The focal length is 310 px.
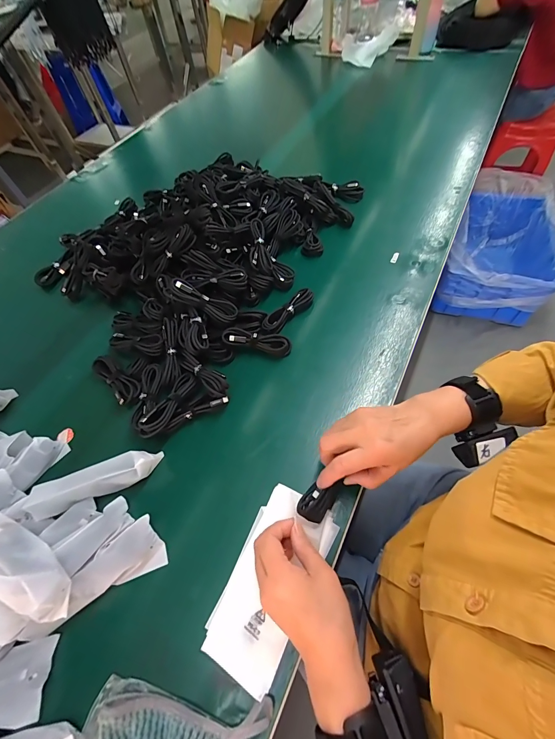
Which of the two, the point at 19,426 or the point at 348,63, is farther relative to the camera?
the point at 348,63

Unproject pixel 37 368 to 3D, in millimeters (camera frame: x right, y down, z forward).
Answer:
(-419, -1, 541)

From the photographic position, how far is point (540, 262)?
52.74 inches

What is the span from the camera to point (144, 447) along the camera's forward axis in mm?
432

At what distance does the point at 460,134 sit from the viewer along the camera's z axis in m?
1.300

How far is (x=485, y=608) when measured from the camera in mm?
193

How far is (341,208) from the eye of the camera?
2.125ft

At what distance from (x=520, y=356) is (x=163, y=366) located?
476 millimetres

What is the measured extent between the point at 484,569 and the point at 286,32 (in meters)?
1.721

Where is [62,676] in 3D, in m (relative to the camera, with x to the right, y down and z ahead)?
(-0.219, 0.312, 0.314)

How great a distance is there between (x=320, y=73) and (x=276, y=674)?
1.687 meters

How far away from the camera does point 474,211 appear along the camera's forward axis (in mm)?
1504

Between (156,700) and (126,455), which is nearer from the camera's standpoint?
(156,700)

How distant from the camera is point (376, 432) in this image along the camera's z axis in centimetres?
32.2

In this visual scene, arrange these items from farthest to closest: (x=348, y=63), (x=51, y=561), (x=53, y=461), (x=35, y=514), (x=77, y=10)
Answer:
1. (x=77, y=10)
2. (x=348, y=63)
3. (x=53, y=461)
4. (x=35, y=514)
5. (x=51, y=561)

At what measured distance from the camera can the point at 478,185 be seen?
150.3 cm

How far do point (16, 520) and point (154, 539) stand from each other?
0.556 feet

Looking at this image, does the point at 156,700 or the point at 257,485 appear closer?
the point at 156,700

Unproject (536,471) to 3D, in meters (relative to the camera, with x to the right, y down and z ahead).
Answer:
(0.181, 0.072, 0.217)

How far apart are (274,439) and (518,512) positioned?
0.280 meters

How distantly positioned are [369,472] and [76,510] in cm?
35.3

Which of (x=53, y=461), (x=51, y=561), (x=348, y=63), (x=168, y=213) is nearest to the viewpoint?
(x=51, y=561)

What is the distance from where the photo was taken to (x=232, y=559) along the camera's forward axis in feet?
1.222
